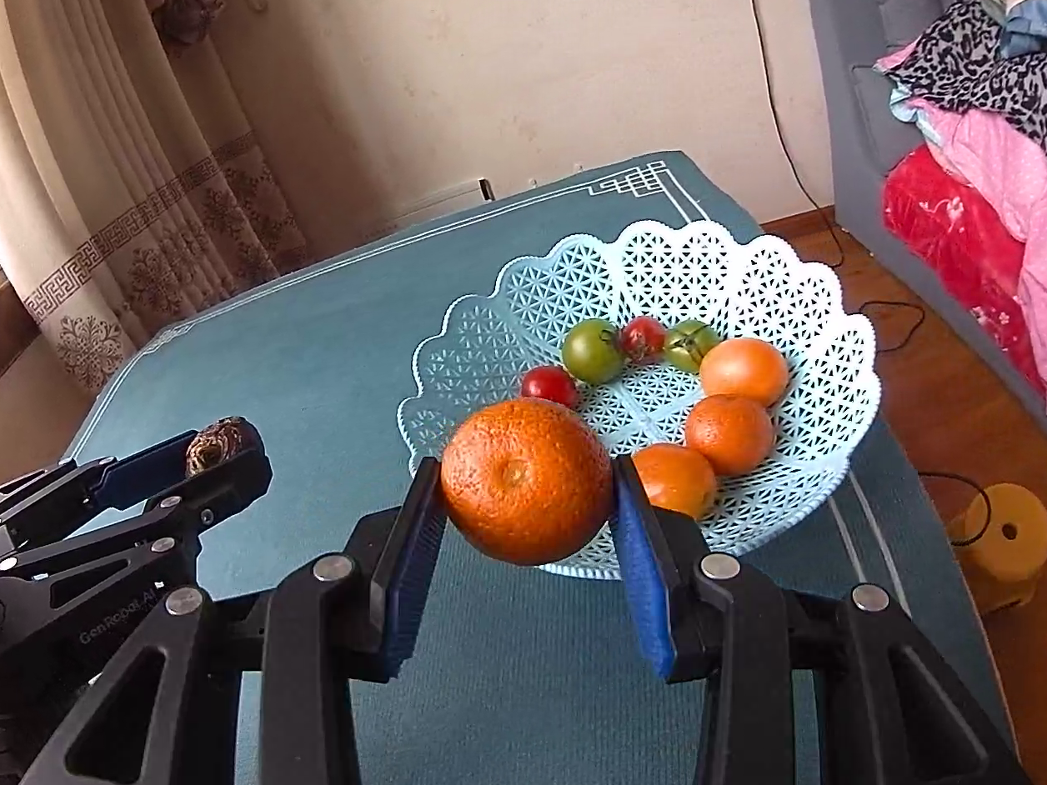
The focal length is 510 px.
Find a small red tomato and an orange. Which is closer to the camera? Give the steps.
Small red tomato: pixel (547, 381), depth ≈ 26.0 cm
Orange: pixel (523, 475), depth ≈ 9.8 cm
Comparison: 9.8 < 26.0
Answer: orange
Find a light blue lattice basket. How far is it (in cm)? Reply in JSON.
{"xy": [695, 272], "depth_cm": 28.4}
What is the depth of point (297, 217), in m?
1.46
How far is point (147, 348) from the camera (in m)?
0.59
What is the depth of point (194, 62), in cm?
103.1
